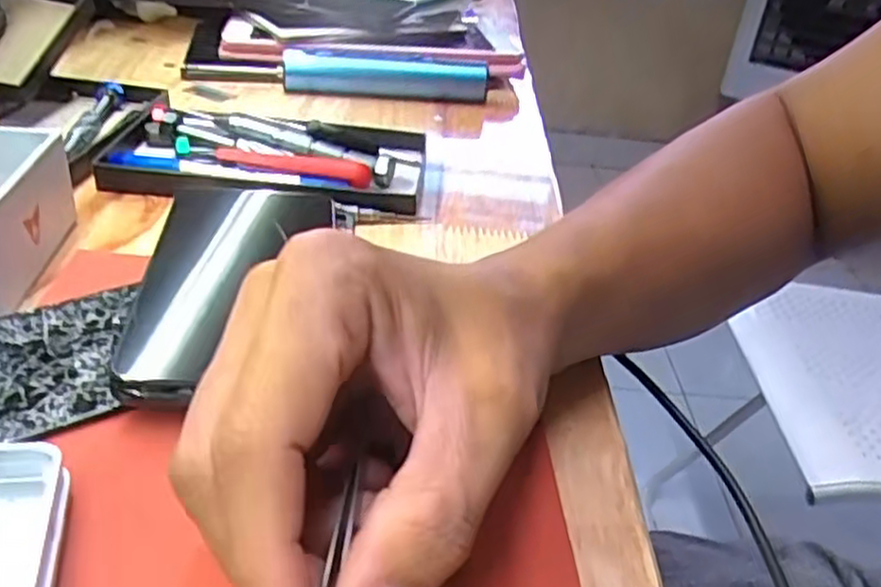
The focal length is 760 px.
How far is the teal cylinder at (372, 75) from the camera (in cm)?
57.5
